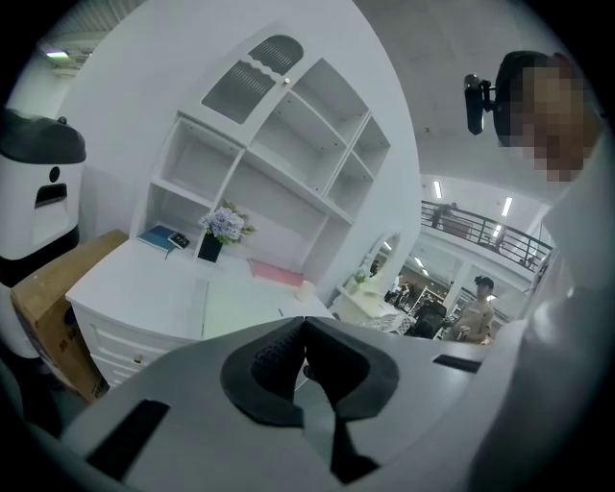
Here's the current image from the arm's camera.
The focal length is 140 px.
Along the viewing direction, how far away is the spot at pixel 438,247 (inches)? Approximately 123.7 inches.
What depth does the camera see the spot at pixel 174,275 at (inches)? Approximately 15.2 inches.
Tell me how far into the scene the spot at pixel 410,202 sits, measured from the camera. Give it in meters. Approximately 1.531 meters.
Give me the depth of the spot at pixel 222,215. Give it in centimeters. Approximately 46.7 centimeters.
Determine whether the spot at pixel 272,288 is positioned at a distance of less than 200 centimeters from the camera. Yes.
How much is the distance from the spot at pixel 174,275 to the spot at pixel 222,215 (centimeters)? Approximately 26.4 centimeters.
